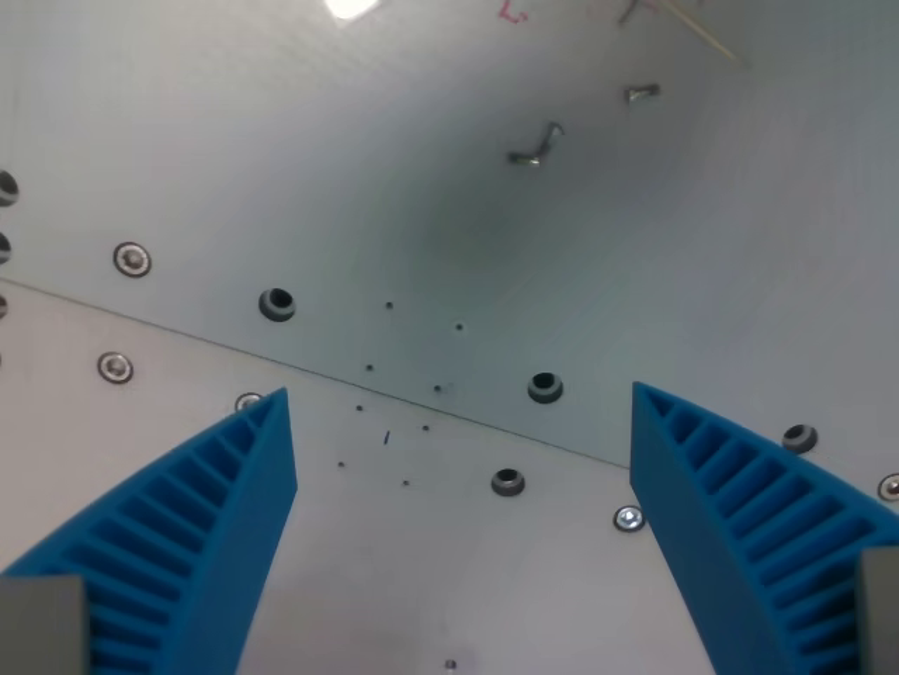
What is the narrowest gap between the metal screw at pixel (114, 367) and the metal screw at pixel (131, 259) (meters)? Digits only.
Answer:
0.043
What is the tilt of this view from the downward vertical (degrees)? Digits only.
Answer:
24
